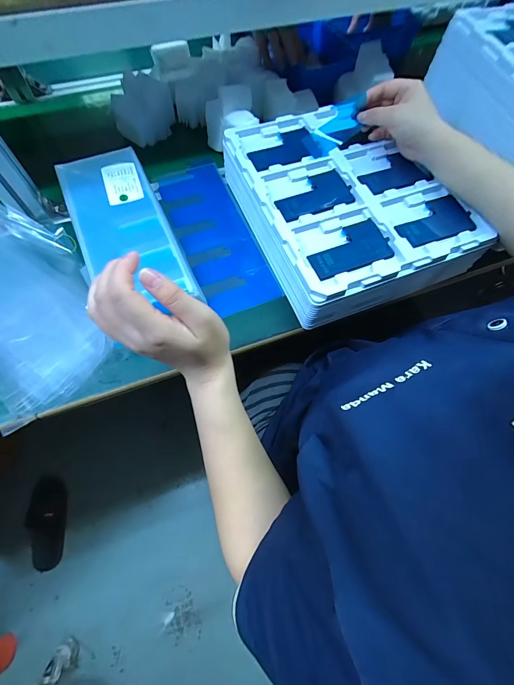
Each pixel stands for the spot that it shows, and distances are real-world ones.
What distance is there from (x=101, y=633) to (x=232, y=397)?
0.971 m

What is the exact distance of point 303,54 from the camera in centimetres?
60.6

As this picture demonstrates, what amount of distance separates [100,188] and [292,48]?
0.437 metres

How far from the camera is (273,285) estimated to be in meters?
0.462

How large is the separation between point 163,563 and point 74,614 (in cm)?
24.9

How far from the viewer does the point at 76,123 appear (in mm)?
645

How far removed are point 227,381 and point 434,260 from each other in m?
0.306

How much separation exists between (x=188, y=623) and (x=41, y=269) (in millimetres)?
952

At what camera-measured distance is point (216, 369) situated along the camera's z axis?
0.936ft

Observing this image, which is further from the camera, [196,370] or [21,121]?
[21,121]

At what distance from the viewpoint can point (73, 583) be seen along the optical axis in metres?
0.868

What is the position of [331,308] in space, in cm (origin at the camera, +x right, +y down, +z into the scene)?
(9.5, -4.3, 39.4)

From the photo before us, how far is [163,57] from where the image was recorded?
1.912 feet

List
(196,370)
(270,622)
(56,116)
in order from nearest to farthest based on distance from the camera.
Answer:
(270,622)
(196,370)
(56,116)

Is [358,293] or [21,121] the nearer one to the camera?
[358,293]

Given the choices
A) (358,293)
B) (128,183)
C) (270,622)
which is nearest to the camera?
(270,622)

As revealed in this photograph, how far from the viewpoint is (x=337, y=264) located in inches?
15.34

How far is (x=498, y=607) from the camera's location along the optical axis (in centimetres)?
9.9

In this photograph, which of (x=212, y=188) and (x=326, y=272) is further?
(x=212, y=188)

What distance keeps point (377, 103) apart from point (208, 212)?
285 mm

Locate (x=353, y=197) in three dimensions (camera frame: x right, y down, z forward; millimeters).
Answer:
(135, -203, 435)

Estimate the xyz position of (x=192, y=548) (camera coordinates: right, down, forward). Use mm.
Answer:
(-189, 605, 912)

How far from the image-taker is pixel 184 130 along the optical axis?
586mm
